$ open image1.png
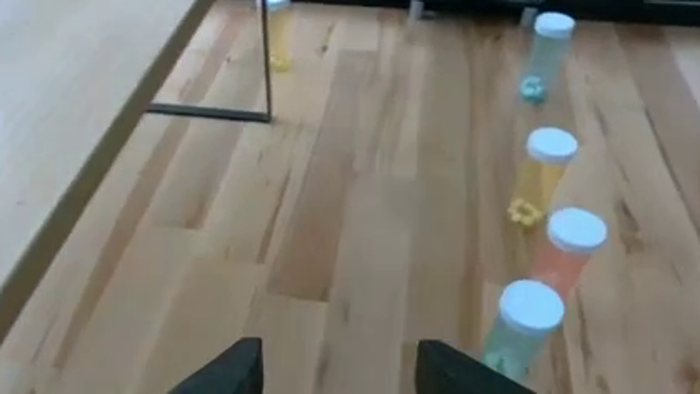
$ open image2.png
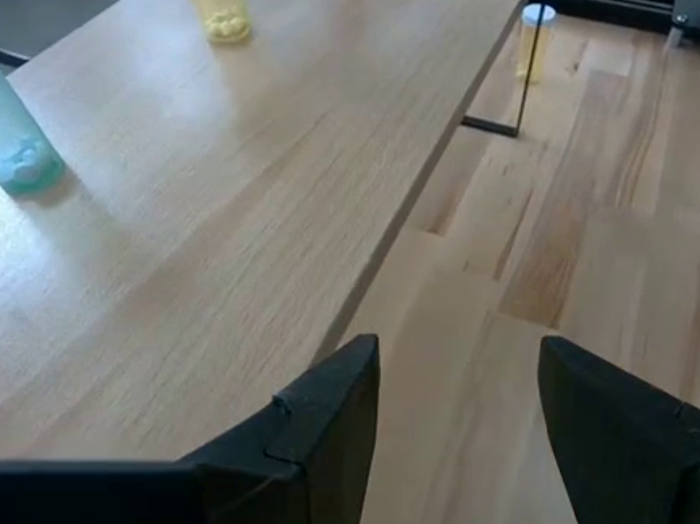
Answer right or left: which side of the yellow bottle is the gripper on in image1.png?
left
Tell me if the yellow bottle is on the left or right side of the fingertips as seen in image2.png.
left
